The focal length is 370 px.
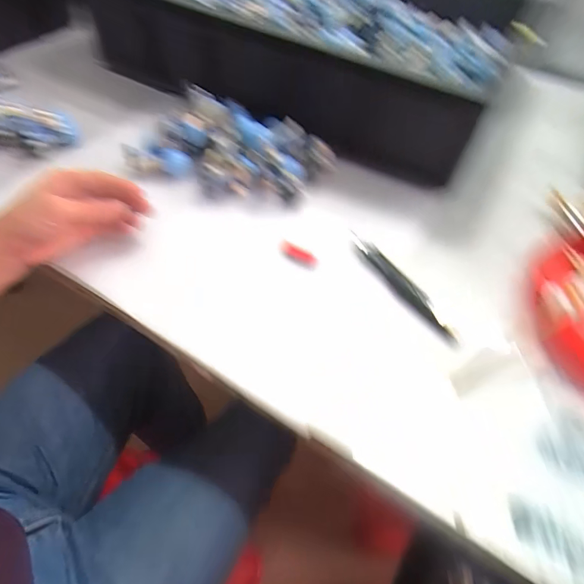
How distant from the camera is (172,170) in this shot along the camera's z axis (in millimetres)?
427

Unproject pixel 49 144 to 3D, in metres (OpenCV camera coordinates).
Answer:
(-0.291, -0.177, 0.440)

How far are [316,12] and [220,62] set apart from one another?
31.8cm

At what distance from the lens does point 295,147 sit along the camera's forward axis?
0.42m

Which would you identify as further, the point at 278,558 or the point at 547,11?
the point at 278,558

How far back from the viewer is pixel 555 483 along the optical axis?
0.858 ft

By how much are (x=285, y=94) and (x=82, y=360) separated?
47.2 cm

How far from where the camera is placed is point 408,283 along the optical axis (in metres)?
0.36

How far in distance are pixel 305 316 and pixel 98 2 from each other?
0.60 m

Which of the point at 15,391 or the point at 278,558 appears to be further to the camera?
the point at 278,558

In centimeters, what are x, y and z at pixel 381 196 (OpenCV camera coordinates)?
(10.5, -11.2, 43.1)

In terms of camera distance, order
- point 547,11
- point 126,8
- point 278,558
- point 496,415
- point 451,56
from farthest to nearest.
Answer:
point 278,558, point 547,11, point 451,56, point 126,8, point 496,415

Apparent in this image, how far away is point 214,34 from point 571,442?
1.745 feet

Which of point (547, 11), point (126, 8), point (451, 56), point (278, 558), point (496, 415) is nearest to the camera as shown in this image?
point (496, 415)

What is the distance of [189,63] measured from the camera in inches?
19.75

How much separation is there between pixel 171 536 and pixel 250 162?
401 mm

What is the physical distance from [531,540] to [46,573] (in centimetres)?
38.1

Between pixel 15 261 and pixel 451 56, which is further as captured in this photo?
pixel 451 56

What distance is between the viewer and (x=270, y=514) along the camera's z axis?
984 mm

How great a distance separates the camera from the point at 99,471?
0.45 meters

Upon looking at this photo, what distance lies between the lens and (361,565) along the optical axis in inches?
32.40

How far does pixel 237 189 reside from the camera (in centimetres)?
41.5

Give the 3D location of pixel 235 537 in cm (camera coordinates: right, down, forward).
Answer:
(-6.0, 25.9, 38.6)
